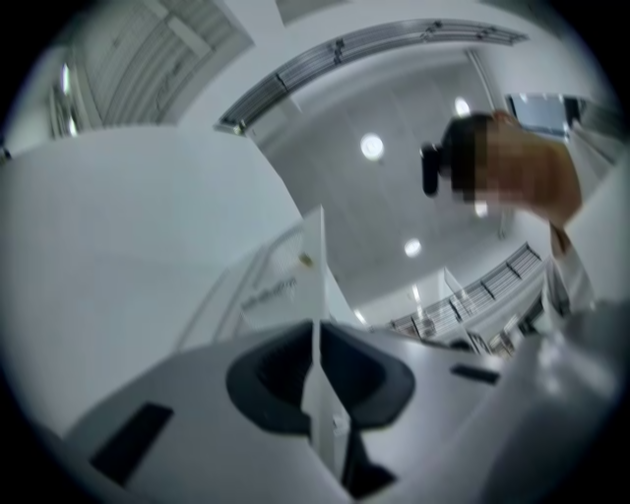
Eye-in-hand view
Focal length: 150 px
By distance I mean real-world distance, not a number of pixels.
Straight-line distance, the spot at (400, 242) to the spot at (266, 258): 5.71 m.
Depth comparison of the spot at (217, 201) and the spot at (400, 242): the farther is the spot at (400, 242).
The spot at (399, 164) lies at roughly 3.80 m from the camera.
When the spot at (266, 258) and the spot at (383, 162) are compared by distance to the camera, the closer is the spot at (266, 258).
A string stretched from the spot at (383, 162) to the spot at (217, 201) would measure 4.60 m.
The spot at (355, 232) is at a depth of 5.19 m.
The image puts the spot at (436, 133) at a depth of 3.06 m.
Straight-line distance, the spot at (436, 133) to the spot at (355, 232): 4.24 m.
